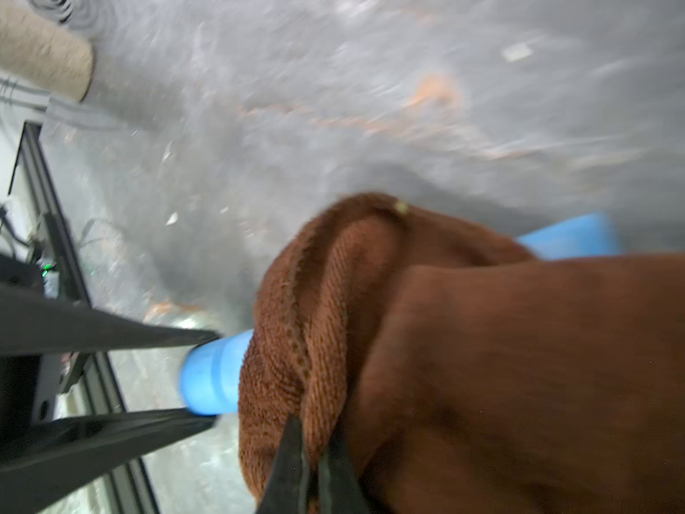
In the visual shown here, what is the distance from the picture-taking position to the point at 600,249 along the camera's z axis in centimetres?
8.7

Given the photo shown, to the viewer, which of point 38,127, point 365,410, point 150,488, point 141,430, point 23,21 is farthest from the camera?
point 38,127

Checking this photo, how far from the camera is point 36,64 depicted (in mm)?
243

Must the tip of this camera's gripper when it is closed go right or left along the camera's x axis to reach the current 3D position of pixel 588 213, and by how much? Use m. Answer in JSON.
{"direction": "right", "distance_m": 0.078}

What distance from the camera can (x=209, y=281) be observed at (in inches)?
6.54

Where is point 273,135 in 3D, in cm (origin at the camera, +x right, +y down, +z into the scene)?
(-3.7, -5.9, 14.7)

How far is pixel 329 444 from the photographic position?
0.236 ft

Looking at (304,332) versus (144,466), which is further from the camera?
(144,466)

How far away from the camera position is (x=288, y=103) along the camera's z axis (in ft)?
0.472

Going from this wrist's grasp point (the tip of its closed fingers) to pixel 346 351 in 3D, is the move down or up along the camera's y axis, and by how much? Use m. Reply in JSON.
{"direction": "up", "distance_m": 0.027}

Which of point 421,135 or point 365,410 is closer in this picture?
point 365,410

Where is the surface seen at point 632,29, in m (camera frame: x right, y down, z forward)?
(0.078, -0.057, 0.086)

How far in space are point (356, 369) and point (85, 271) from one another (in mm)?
319

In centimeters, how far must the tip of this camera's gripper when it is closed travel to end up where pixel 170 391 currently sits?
13.9

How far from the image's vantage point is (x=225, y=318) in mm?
158

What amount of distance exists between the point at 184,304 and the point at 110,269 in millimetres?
117

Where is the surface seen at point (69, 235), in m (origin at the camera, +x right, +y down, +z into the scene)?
(-0.305, -0.022, 0.287)

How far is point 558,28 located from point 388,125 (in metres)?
0.054

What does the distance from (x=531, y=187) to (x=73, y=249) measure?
0.394 meters

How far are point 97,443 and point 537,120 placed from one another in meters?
0.176

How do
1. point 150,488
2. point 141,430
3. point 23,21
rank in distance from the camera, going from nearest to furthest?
point 141,430
point 150,488
point 23,21

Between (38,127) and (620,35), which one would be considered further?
(38,127)

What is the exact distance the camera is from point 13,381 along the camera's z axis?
104 mm

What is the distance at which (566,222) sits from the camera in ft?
0.297

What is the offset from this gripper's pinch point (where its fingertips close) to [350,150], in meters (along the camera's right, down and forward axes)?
(0.013, -0.093, 0.030)

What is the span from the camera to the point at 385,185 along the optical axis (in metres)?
0.117

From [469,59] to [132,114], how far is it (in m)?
0.262
